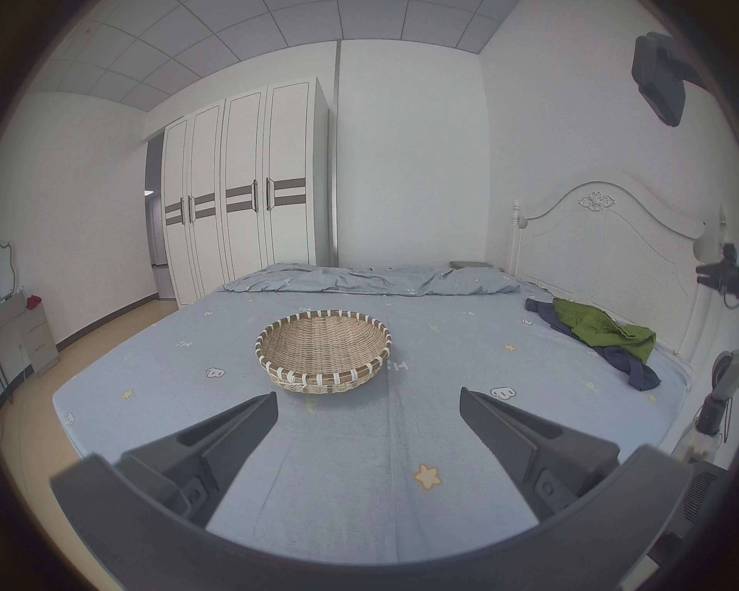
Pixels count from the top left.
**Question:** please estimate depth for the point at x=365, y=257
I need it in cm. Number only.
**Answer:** 194.4

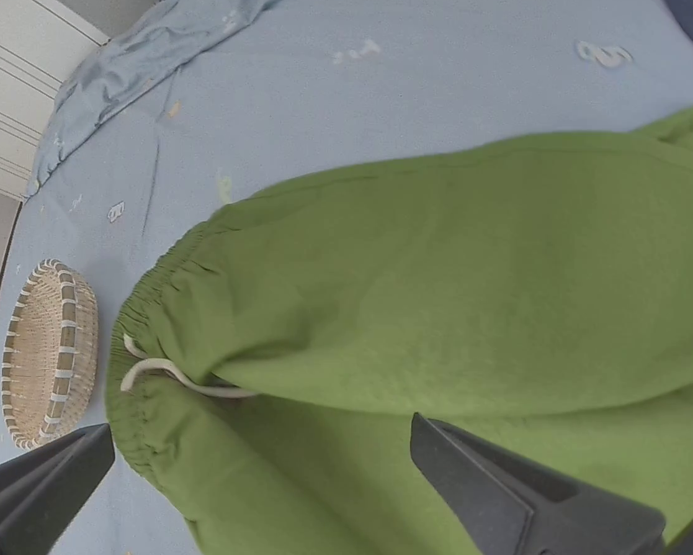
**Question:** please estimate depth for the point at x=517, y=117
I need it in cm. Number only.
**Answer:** 22.2

